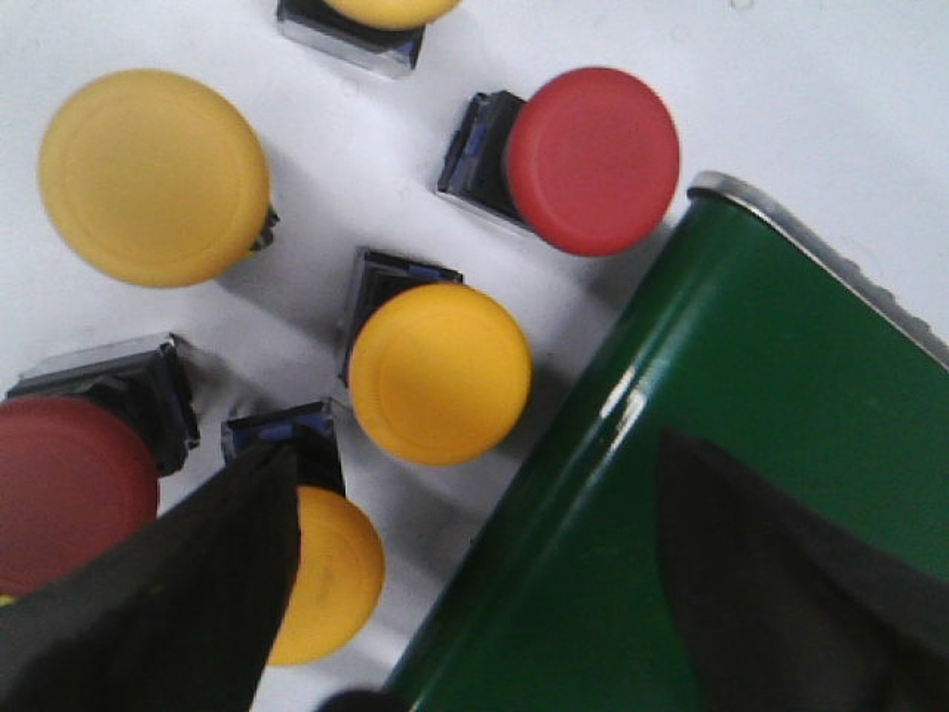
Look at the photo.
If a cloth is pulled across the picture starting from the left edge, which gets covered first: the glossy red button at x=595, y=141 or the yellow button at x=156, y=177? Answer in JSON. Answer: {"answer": "the yellow button"}
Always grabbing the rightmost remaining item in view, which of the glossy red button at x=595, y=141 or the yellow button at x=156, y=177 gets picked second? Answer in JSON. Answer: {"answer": "the yellow button"}
